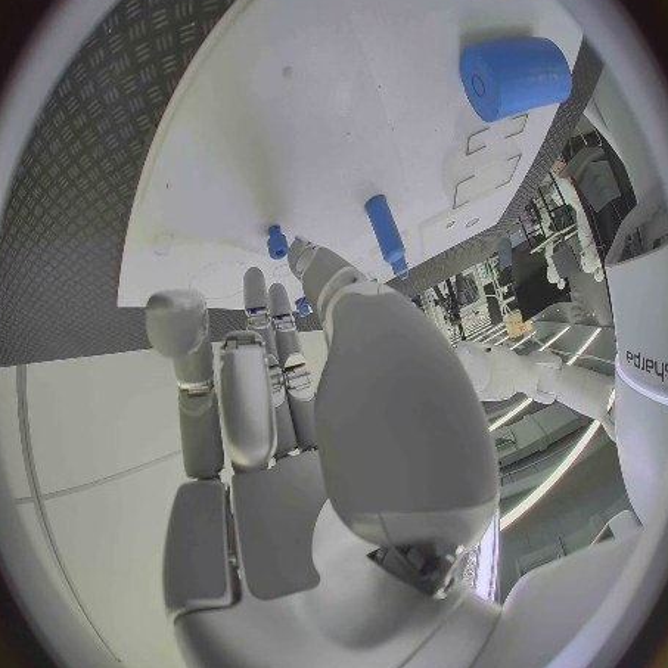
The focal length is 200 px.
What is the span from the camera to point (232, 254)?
0.145 m

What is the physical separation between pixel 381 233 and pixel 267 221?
0.081 m

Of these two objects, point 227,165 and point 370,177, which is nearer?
point 227,165

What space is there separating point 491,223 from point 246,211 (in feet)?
1.265

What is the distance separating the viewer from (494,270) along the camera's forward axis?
270.9 centimetres

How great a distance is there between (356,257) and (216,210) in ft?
0.548

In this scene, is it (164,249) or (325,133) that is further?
(164,249)

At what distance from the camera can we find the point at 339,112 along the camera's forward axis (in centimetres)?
7.5

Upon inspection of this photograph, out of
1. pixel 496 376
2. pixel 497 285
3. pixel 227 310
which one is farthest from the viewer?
pixel 497 285

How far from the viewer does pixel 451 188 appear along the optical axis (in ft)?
0.437

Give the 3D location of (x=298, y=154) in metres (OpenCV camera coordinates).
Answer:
(-0.019, -0.078, 0.090)

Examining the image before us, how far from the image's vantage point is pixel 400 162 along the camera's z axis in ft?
0.374

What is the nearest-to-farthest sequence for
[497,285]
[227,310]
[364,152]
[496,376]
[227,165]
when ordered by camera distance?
[227,165]
[364,152]
[227,310]
[496,376]
[497,285]

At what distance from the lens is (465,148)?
99 mm

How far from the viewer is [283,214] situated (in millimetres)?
128

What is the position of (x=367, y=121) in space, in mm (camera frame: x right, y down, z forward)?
(18, -91, 82)

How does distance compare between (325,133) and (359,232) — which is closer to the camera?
(325,133)

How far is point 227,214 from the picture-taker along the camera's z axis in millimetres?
108

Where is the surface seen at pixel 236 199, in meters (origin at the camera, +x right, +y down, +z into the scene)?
(-0.059, -0.065, 0.101)

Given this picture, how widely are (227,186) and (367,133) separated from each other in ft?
0.271

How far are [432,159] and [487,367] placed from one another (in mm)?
376

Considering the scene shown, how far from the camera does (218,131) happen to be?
6.3 cm

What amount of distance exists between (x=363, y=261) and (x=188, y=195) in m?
0.210
